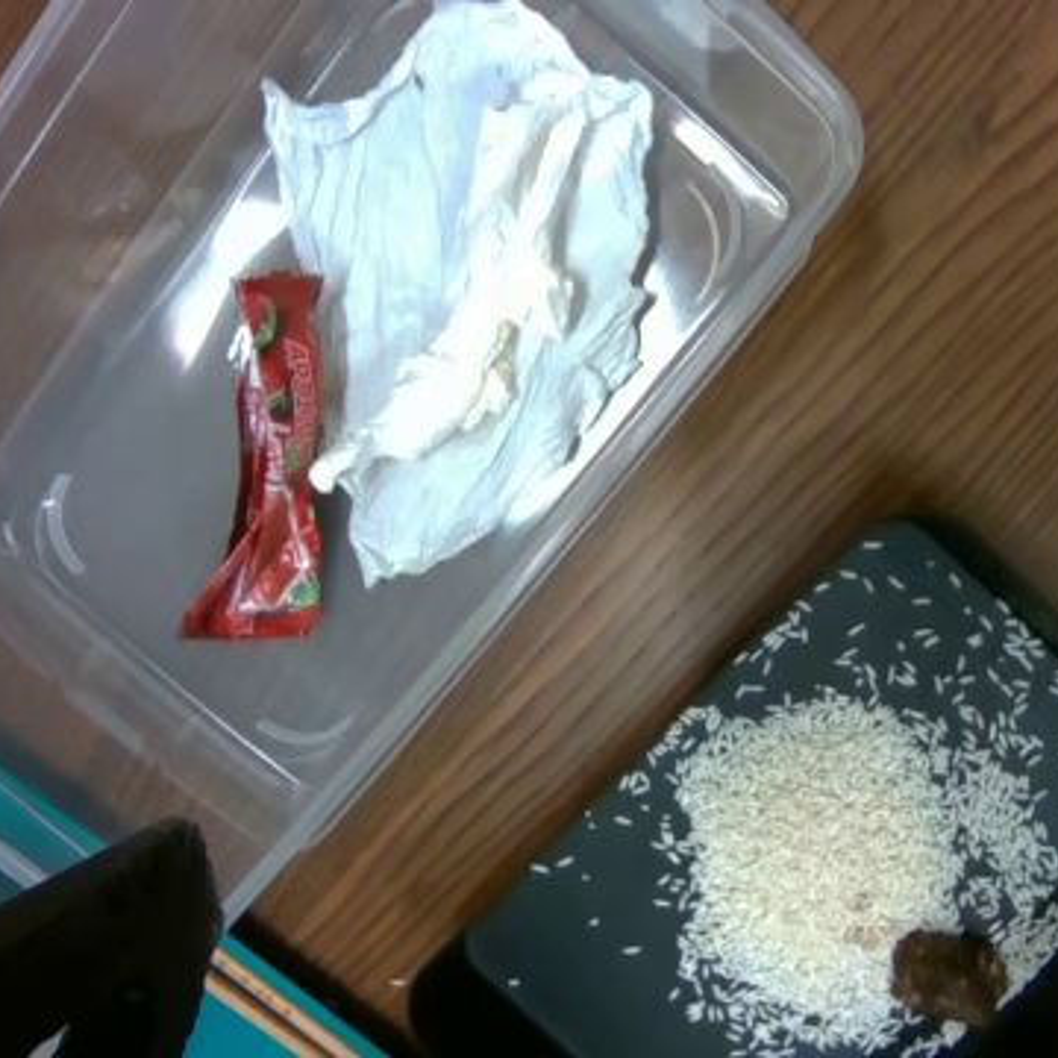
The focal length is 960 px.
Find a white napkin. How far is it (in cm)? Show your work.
Location: (462, 177)
Opposite edges: (324, 302), (639, 259)
Apparent span = √((639 - 324)² + (302 - 259)²) = 318 px
True span ≈ 11.2 cm
Depth = focal length × true span / apparent span = 960 × 11.2 / 318 = 33.8 cm
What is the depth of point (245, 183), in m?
0.342
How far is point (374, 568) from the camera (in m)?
0.347
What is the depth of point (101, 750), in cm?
38.5
